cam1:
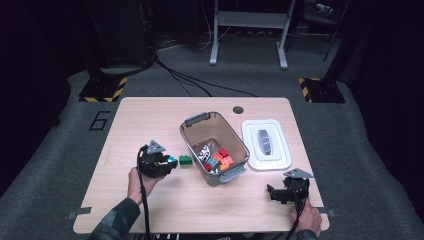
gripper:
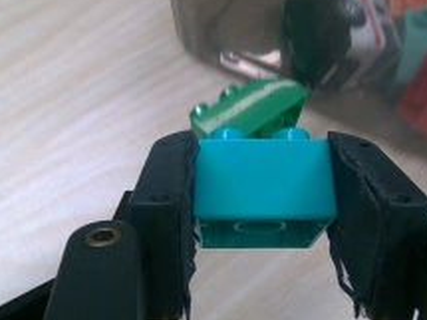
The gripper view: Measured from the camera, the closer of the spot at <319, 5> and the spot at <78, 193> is the spot at <319, 5>.
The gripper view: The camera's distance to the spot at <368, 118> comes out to one hundred ninety-seven millimetres.
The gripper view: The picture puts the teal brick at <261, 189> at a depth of ninety-nine millimetres.
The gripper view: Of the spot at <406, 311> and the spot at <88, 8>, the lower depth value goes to the spot at <406, 311>.
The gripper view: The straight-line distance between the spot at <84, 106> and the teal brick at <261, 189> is one hundred thirty-seven millimetres.
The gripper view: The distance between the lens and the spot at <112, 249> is sixty-eight millimetres.
